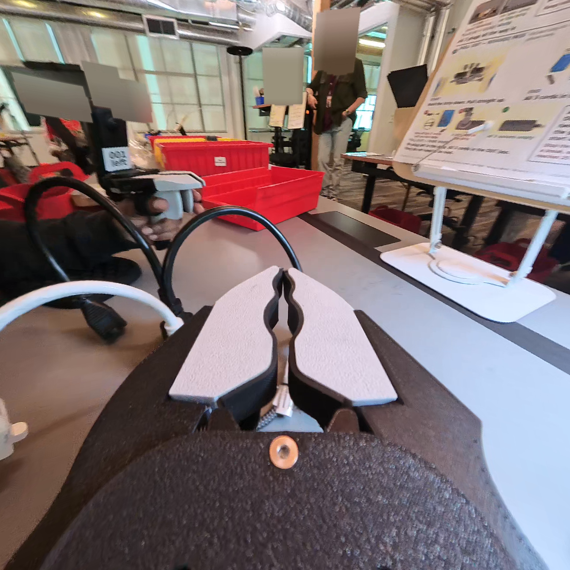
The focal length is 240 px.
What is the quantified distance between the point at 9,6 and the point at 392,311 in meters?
7.582

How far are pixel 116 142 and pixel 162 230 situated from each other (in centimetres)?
12.7

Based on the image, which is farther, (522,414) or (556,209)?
(556,209)

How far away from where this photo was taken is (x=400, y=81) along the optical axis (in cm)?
165.0

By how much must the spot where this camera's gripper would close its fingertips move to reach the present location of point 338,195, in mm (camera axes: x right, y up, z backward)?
(885, 1474, -3804)

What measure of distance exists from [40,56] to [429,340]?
779.0cm

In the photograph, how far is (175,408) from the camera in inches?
2.43

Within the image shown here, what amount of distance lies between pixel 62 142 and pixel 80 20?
4.494 meters

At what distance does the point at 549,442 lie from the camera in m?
0.198

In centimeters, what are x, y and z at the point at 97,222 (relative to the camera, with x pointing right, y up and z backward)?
(-27.5, 9.1, -35.2)

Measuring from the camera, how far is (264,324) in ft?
0.288

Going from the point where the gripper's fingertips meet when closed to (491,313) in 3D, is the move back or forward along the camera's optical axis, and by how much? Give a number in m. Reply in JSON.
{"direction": "forward", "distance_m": 0.186}

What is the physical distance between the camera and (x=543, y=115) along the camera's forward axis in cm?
27.8

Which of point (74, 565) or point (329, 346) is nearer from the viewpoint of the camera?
point (74, 565)

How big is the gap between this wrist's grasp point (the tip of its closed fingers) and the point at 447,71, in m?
0.464

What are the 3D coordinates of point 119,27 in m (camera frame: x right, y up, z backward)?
(-3.259, 5.069, -4.701)

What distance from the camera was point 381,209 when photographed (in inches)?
88.52

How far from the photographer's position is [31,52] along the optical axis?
4479 mm

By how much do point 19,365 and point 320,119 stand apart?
11.428 ft

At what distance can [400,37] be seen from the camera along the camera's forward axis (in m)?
3.930

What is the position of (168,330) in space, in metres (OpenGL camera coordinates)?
(-0.096, -0.038, -0.198)

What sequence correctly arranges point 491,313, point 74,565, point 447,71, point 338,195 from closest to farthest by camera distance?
point 74,565 → point 491,313 → point 447,71 → point 338,195

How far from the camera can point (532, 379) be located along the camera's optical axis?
24.7cm

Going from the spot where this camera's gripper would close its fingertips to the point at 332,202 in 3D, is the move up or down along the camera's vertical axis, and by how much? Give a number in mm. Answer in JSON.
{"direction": "up", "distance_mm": 276}

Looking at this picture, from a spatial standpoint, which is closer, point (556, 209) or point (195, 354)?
point (195, 354)

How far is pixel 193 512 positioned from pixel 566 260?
7.965 ft

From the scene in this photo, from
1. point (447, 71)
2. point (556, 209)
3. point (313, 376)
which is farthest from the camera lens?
point (447, 71)
